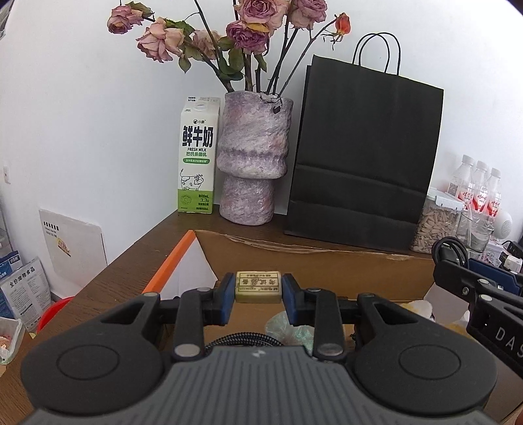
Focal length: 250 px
Q: How about the milk carton, does it exceed 5 inches across? Write 1 for yes and 0 for no.
A: 0
Q: Identify whichever of the small yellowish eraser and the brown desk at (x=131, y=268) lies farther from the camera.
A: the brown desk
Q: camera to the open cardboard box distance pls
A: about 10.3 inches
